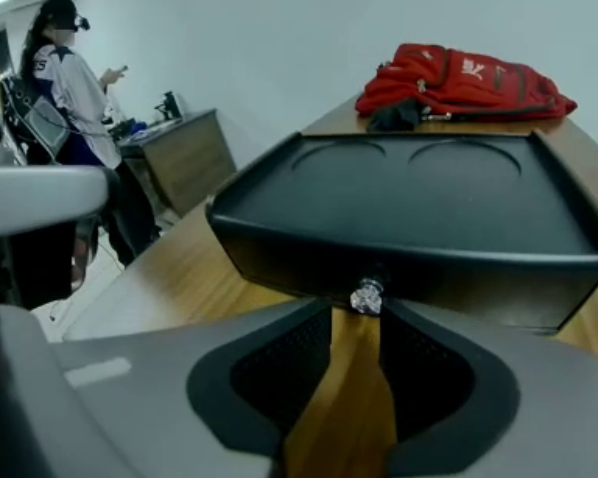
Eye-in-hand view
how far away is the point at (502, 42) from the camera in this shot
37.2 cm
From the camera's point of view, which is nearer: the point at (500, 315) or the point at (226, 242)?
the point at (500, 315)
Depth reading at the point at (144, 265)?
27.9 cm
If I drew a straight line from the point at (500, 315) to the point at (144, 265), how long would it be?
34.9 cm
